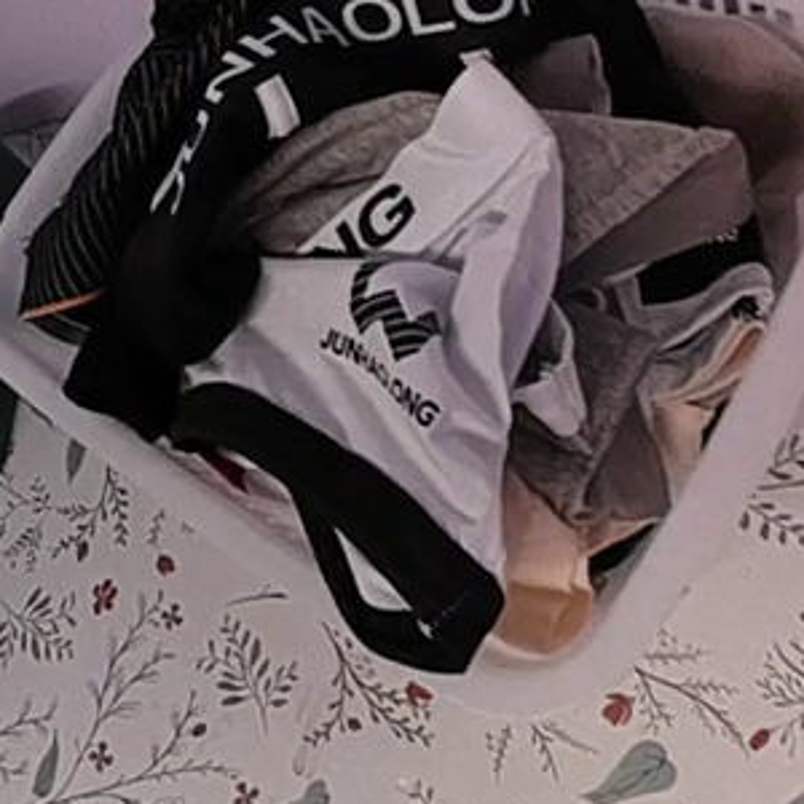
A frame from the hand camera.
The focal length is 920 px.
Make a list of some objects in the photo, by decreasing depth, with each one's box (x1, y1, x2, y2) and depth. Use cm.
- gray cloth garment: [509, 35, 614, 115], 27.2 cm
- gray cloth garment: [646, 306, 764, 405], 26.2 cm
- gray cloth garment: [509, 303, 667, 525], 24.7 cm
- black cloth garment: [172, 383, 504, 673], 23.7 cm
- gray cloth garment: [222, 94, 750, 284], 23.5 cm

